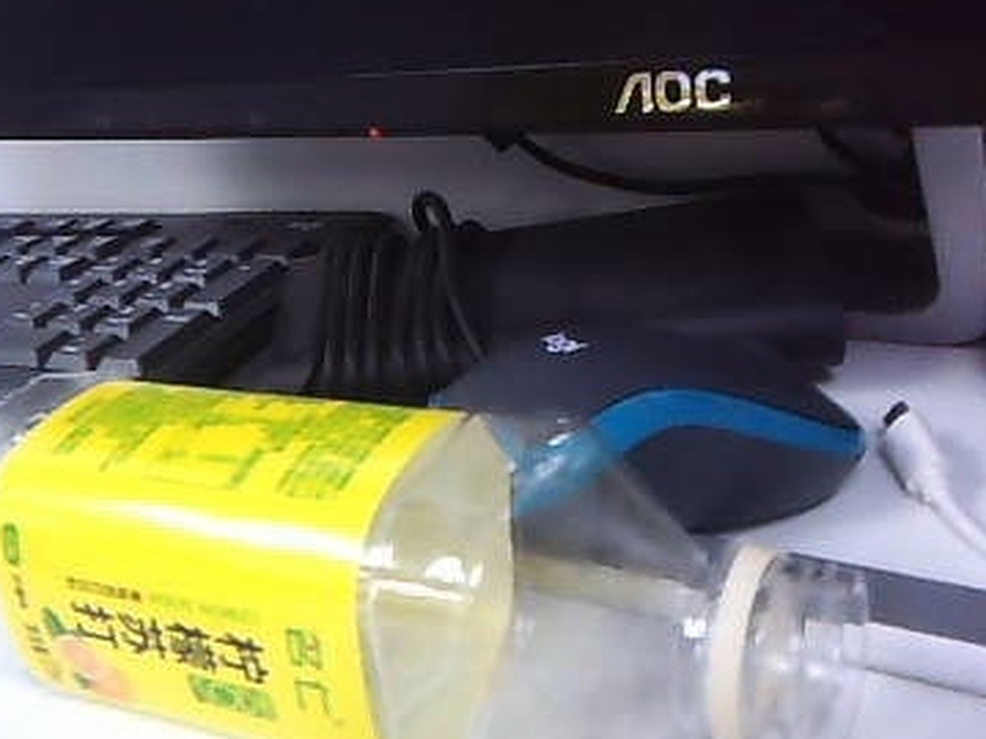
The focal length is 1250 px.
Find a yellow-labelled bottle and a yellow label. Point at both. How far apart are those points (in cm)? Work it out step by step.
Yellow-labelled bottle: pixel (440, 600), depth ~ 19.5 cm
Yellow label: pixel (171, 531), depth ~ 21.5 cm
Offset across the image ~ 4.5 cm
Depth offset = 21.5 - 19.5 = 2.0 cm
Distance = sqrt(offset across the image**2 + depth offset**2) = sqrt(4.5**2 + 2.0**2) = 4.9 cm
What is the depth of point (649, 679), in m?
0.193
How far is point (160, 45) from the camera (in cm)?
32.3
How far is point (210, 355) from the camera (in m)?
0.351
